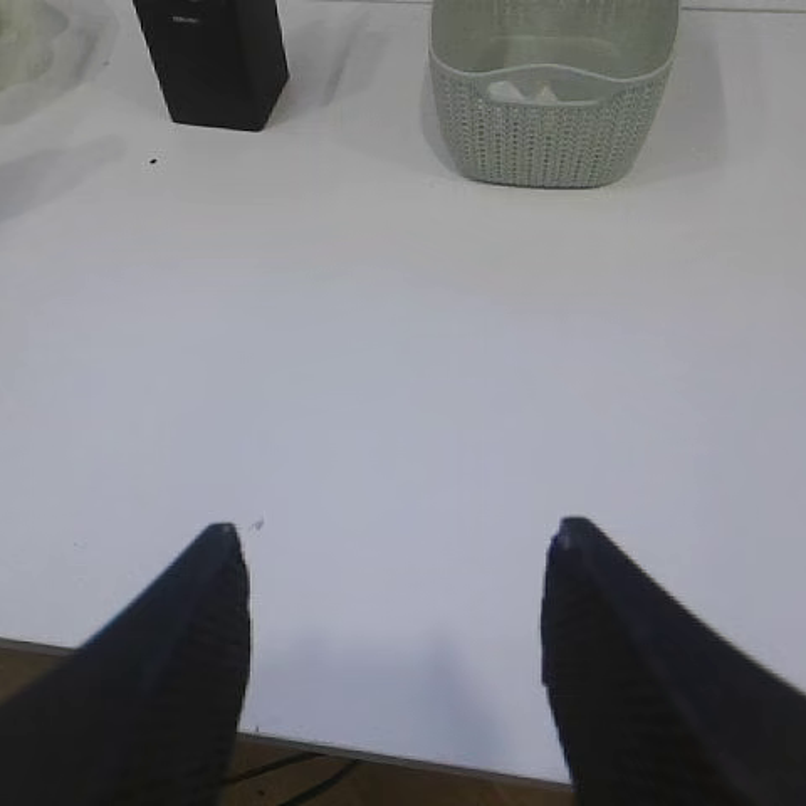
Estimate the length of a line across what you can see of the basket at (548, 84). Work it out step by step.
True span ≈ 13.5 cm
Edges: (435, 94), (660, 94)
Span in pixels = 660 − 435 = 225 px
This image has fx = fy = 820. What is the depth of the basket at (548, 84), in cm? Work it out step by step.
Distance from the camera = focal length × true span / span in pixels = 820 × 13.5 / 225 = 49.2 cm
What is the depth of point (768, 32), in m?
0.647
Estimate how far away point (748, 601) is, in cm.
38.3
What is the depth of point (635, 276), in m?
0.507
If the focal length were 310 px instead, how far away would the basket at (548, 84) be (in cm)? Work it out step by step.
Distance from the camera = focal length × true span / span in pixels = 310 × 13.5 / 225 = 18.6 cm
